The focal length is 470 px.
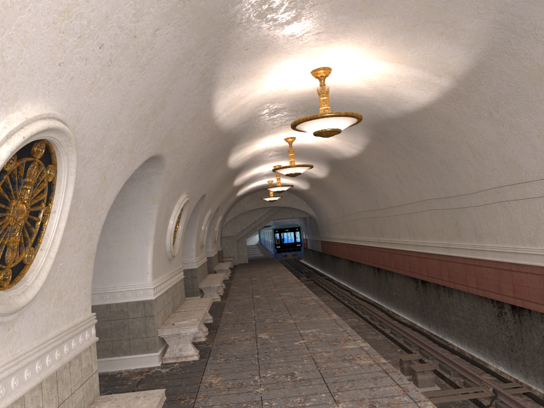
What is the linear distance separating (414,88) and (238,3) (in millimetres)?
3770

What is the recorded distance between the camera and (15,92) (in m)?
2.33

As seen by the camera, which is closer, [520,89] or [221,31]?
[221,31]

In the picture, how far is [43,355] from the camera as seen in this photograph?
3236mm

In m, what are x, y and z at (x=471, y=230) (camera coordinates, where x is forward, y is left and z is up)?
(8.61, -3.65, -0.48)

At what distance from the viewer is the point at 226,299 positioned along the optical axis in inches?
518

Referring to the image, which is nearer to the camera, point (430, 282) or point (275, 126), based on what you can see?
point (275, 126)

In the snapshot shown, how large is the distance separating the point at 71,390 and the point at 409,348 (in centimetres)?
826

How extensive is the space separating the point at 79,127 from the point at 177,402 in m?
3.48

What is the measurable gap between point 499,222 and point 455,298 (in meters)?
2.81

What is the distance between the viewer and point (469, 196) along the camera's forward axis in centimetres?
829

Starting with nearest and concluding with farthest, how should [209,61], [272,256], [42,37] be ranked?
[42,37] → [209,61] → [272,256]

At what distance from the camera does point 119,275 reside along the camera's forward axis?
22.9 feet

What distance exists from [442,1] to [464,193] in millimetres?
4602

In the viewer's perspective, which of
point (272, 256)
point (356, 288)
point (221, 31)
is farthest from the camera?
point (272, 256)

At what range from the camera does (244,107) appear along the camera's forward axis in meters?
7.23

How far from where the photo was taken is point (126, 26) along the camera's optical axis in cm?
298

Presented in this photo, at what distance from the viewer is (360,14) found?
195 inches

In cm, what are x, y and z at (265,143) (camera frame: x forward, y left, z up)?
(1140, 15, 147)

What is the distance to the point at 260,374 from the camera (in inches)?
238

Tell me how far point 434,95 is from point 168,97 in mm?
4052

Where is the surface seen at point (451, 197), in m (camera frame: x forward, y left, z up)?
(8.99, -3.43, 0.13)

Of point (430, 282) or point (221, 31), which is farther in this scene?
point (430, 282)
